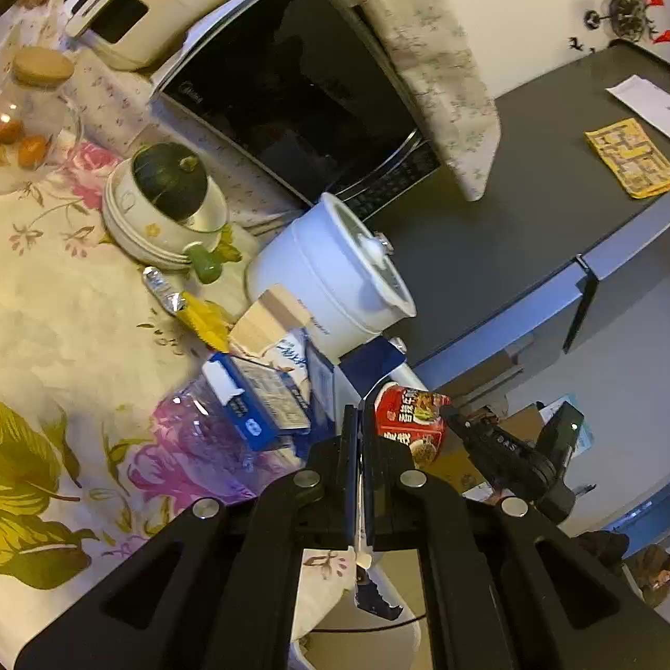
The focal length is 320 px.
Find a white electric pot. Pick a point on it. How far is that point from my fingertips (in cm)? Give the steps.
Where the fingertips would meet: at (358, 420), depth: about 13.1 cm
White electric pot: at (327, 258), depth: about 39.3 cm
Ahead = object depth - fingertip depth = 39.3 - 13.1 = 26.2 cm
Right of the fingertips: about -4.0 cm
Down from the fingertips: about -13.2 cm
Straight-line distance = sqrt(ahead^2 + right^2 + down^2) = sqrt(26.2^2 + (-4.0)^2 + (-13.2)^2) = 29.6 cm
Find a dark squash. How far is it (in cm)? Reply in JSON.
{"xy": [170, 176], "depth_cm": 25.9}
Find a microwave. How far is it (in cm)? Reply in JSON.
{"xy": [289, 74], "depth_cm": 31.4}
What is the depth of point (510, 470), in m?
0.261
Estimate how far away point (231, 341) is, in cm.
37.5
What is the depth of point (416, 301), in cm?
70.0
